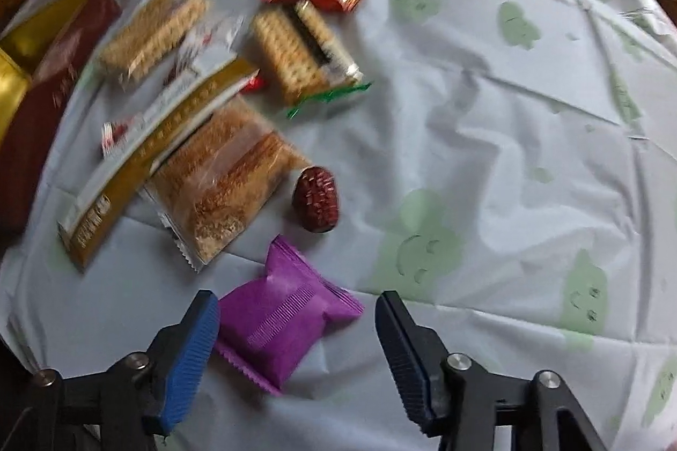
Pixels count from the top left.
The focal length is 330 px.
### Is pulling the long gold-and-white bar located at (x=159, y=150) to the right in the photo a way to move it away from the red date located at (x=316, y=199)?
no

### Looking at this photo, which side of the red date located at (x=316, y=199) holds the long gold-and-white bar located at (x=159, y=150), left or right?
left

### If you convert top-origin pixel y to y-up coordinates using y' = height - y, which has the larger y', the purple packet located at (x=285, y=325) or the long gold-and-white bar located at (x=159, y=150)?
the long gold-and-white bar

